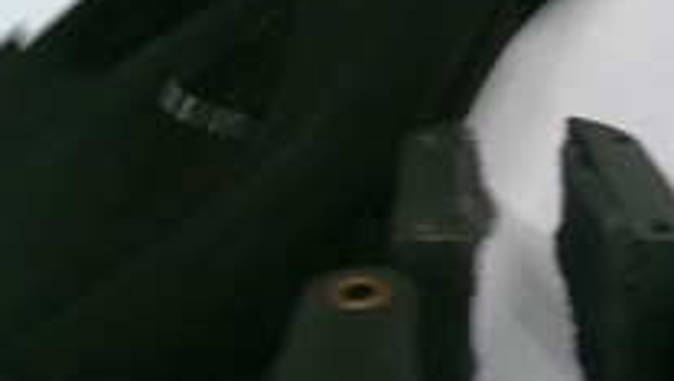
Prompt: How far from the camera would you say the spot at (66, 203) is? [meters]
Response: 0.130 m

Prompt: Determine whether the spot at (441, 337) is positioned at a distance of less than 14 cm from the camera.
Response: yes

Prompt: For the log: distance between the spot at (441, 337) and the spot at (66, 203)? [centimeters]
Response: 8.0 cm

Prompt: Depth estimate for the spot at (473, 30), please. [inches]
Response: 5.3 in

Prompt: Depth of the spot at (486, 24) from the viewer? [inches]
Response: 5.4 in

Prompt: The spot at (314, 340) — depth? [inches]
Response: 2.5 in

